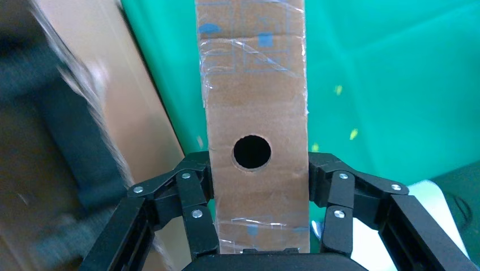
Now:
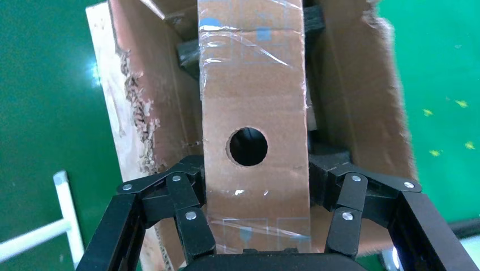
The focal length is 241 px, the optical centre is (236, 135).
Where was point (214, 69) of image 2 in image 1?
moved
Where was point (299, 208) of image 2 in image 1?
moved
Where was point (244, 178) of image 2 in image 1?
moved
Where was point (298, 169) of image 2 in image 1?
moved
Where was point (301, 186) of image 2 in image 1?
moved
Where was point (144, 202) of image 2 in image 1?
on the gripper
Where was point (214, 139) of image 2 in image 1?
moved
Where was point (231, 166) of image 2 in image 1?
moved
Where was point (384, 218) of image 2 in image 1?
on the gripper
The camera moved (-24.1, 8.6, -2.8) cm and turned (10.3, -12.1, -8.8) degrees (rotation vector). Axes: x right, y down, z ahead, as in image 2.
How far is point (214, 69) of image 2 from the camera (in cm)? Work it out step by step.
Same point in image 1: it moved, so can't triangulate
Estimated depth ≈ 12.1 cm
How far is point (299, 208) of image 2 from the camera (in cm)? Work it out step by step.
Same point in image 1: it moved, so can't triangulate
Estimated depth ≈ 12.1 cm
